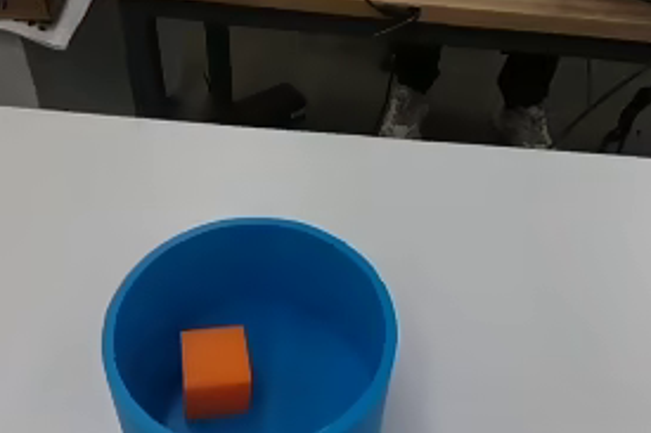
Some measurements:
Query: how wide would u say the orange cube is
Give it in mm. Roughly is fine. Digits only.
Result: 43
